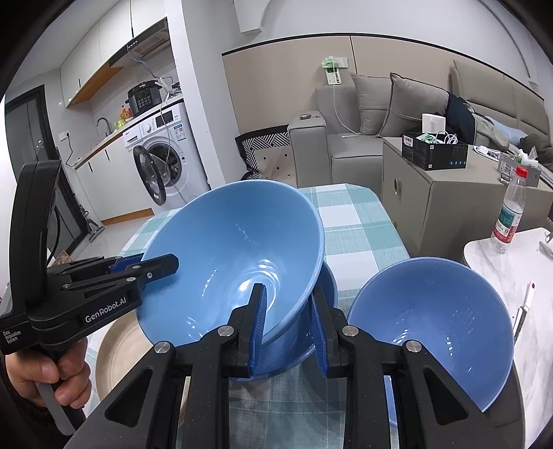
What depth would a depth sensor at the camera report for pixel (151,254)? Tell me briefly.
=> About 174 mm.
Estimate the true distance between pixel (231,107) and pixel (275,93). Tell me briefly.
=> 381 mm
I want to know how far pixel (197,237) is from pixel (389,364). Tell me briefly.
=> approx 206 mm
Please report the distance between the lens and pixel (357,222). Tell me briefly.
=> Estimated at 391 mm.
How far apart are pixel (357,222) and pixel (151,254) in real space, point to point? Tell me briefly.
=> approx 347 mm
Of pixel (243,363) and pixel (197,237), which has the smaller depth? Answer in a sentence.
=> Pixel (243,363) is nearer the lens.
